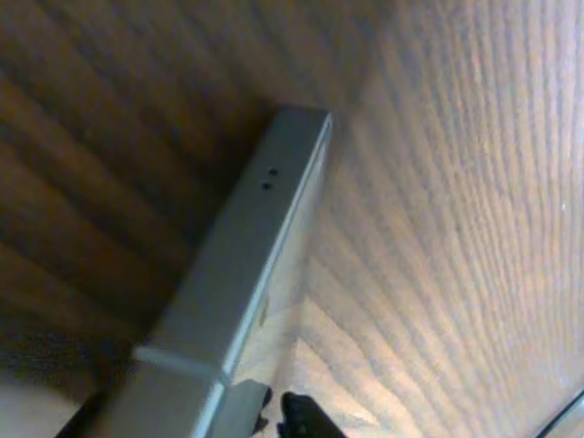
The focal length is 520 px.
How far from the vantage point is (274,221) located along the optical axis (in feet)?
0.22

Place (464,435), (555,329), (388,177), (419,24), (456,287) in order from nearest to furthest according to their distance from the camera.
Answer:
1. (419,24)
2. (388,177)
3. (456,287)
4. (555,329)
5. (464,435)

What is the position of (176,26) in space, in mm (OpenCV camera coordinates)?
(-14, -23, 63)

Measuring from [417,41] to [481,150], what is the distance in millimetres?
44

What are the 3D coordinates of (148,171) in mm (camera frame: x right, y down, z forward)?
(-20, -7, 72)

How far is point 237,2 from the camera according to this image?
0.219 ft

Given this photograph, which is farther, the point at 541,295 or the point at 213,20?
the point at 541,295

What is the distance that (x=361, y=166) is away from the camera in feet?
0.34

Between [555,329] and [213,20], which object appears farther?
[555,329]

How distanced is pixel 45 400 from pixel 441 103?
0.09m

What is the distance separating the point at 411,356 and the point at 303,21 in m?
0.13

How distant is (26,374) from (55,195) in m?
0.03

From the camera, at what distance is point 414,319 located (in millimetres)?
162

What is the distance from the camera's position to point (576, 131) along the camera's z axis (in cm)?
15.4

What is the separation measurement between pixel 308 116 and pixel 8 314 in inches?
2.11

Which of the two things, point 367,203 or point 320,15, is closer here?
point 320,15

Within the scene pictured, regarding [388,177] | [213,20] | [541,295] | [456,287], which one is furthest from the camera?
[541,295]

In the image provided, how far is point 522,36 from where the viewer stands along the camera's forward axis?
11.2 cm

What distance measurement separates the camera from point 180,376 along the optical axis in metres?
0.06

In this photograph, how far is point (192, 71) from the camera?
0.07 meters

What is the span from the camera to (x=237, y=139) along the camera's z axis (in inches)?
3.12

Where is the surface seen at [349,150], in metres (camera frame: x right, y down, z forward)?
(0.010, -0.012, 0.098)

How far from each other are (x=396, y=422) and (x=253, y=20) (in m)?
0.18
